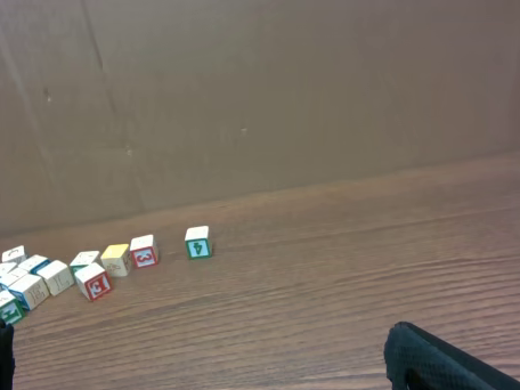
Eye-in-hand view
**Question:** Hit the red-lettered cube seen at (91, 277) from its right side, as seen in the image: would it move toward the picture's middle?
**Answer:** No.

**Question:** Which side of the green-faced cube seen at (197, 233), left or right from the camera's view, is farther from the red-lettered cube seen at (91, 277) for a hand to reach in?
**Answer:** Right.

